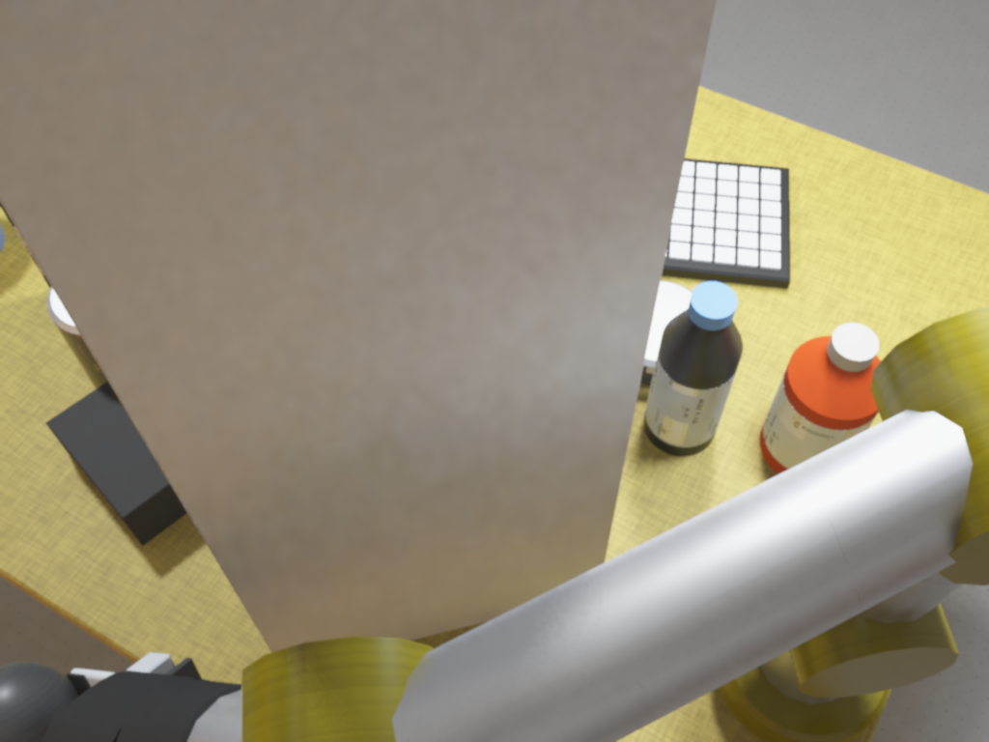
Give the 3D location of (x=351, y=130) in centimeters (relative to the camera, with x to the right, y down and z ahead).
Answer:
(-4.5, -7.5, 32.8)

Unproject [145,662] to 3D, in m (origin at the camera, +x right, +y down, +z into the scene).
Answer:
(-0.193, 0.161, 0.579)

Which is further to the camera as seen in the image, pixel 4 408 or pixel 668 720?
pixel 4 408

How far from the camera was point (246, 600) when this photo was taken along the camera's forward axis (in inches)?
23.69

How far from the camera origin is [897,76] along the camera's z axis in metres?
1.974

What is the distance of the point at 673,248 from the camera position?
35.00 inches

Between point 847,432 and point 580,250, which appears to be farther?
point 847,432

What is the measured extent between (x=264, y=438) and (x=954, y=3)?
6.759ft

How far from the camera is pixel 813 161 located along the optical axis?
37.97 inches

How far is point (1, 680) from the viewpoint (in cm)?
58.5

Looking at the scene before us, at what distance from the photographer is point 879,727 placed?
4.365ft

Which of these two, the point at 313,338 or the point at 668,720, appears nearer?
the point at 313,338

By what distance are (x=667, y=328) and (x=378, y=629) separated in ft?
0.923

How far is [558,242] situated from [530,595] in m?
0.370

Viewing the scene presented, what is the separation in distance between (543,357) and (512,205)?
106mm

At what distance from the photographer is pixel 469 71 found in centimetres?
32.0

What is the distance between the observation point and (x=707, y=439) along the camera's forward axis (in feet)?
2.586
